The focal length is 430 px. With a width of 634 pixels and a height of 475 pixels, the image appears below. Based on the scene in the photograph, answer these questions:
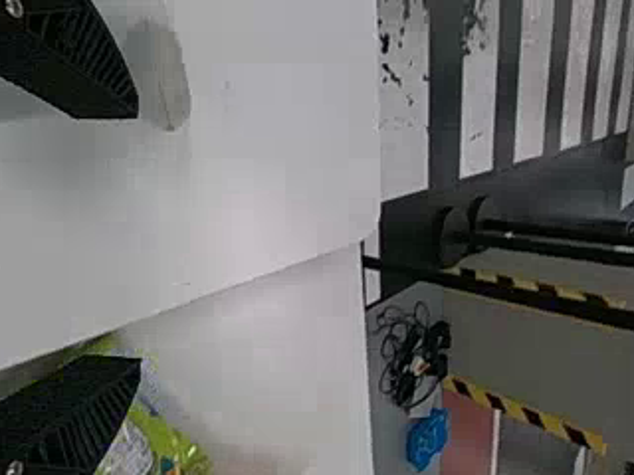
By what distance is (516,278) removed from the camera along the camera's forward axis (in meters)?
2.134

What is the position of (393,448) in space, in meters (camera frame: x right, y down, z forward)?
(0.385, 1.077, 2.207)

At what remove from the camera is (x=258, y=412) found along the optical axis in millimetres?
500

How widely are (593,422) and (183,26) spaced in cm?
230.0

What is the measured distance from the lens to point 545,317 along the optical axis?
2.009 m

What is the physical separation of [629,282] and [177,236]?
92.44 inches

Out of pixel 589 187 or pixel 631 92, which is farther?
pixel 631 92

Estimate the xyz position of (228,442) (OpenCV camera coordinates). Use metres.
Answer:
(-0.099, 0.229, 0.476)

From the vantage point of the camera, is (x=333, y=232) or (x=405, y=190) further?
(x=405, y=190)

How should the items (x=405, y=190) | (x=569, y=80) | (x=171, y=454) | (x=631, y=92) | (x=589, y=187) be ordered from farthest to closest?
(x=631, y=92) > (x=589, y=187) > (x=569, y=80) > (x=405, y=190) > (x=171, y=454)

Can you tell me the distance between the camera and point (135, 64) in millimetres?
304

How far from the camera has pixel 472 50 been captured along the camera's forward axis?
219.7 cm

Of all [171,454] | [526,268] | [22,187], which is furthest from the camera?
[526,268]

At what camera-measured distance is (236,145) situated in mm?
377

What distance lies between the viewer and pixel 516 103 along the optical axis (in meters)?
2.693

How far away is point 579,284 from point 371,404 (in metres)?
1.125

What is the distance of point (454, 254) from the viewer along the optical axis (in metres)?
2.291

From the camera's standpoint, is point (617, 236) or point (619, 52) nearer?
point (617, 236)

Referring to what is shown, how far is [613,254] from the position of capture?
1781 mm

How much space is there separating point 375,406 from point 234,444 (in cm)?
168.0

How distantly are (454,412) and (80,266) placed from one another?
2.698 metres

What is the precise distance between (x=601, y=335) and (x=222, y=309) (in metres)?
1.955

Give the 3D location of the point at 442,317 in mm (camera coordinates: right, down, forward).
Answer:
(682, 438, 2376)
